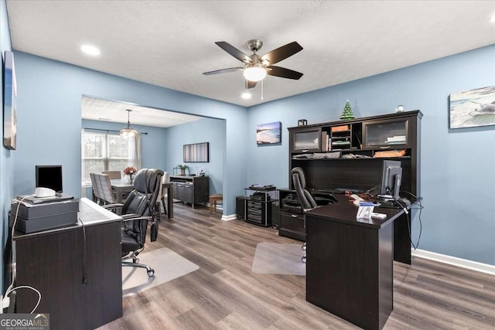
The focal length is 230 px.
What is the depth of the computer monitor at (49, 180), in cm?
264.6
